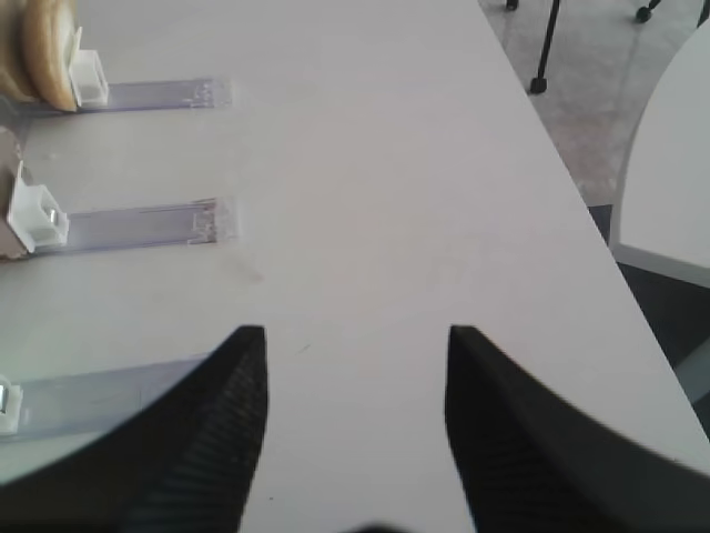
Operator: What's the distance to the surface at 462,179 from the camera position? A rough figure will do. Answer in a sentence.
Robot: The depth is 448mm.
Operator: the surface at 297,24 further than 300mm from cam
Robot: Yes
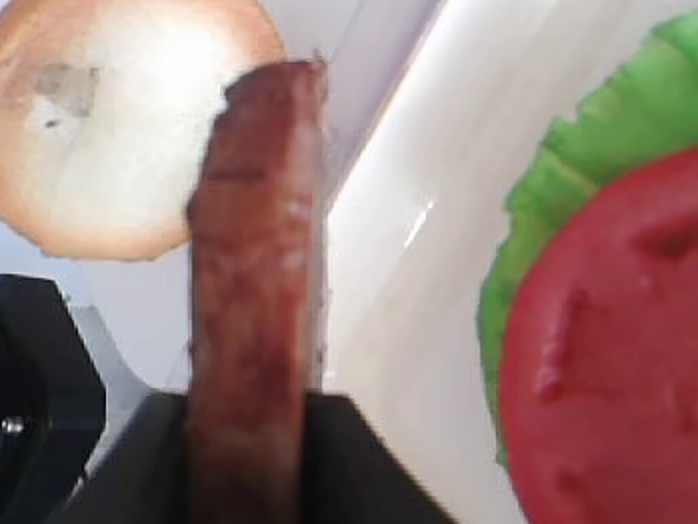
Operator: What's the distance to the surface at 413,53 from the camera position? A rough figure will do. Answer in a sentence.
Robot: The depth is 241mm.
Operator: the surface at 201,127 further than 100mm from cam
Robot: Yes
